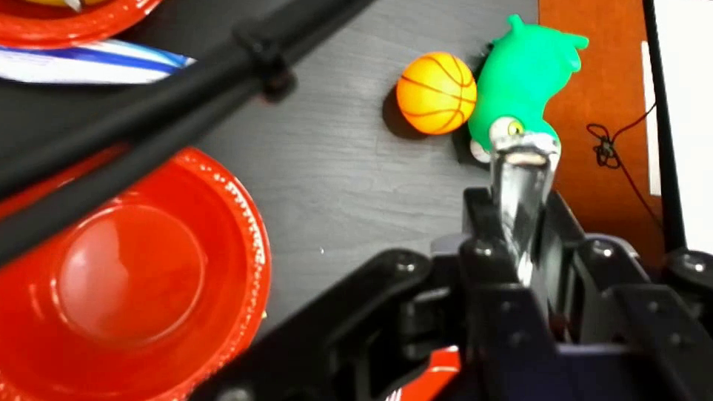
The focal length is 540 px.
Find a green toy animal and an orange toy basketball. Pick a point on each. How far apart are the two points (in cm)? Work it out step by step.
Green toy animal: at (525, 71), depth ≈ 43.9 cm
Orange toy basketball: at (436, 93), depth ≈ 40.6 cm
Difference across the image ≈ 7.6 cm
Depth difference = 43.9 − 40.6 = 3.3 cm
Total distance = √(difference across the image² + depth difference²) = √(7.6² + 3.3²) = 8.3 cm
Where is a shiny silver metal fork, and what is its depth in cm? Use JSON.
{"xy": [518, 194], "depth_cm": 15.2}
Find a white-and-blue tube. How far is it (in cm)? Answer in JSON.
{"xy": [73, 62], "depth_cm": 35.2}
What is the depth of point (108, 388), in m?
0.327
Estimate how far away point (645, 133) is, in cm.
154.6
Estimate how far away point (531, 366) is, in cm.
8.3
